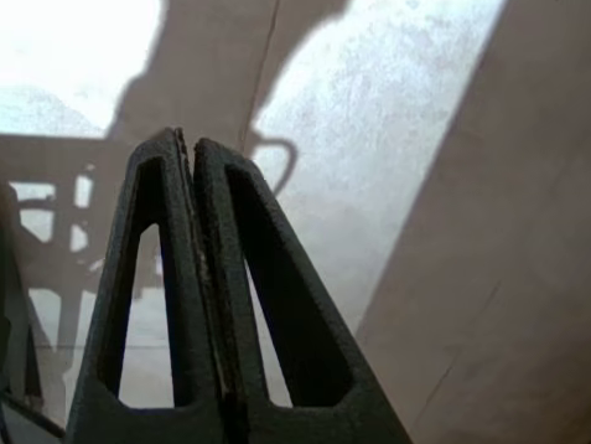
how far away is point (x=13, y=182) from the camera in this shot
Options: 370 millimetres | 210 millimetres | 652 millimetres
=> 652 millimetres
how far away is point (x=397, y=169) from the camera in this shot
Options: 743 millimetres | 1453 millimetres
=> 743 millimetres
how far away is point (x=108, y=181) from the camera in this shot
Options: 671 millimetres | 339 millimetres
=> 671 millimetres
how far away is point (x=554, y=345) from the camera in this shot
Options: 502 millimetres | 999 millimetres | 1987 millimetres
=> 999 millimetres
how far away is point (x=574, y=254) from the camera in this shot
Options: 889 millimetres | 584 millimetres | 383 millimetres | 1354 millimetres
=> 889 millimetres
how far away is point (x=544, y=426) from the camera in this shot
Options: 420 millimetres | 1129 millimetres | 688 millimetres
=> 1129 millimetres
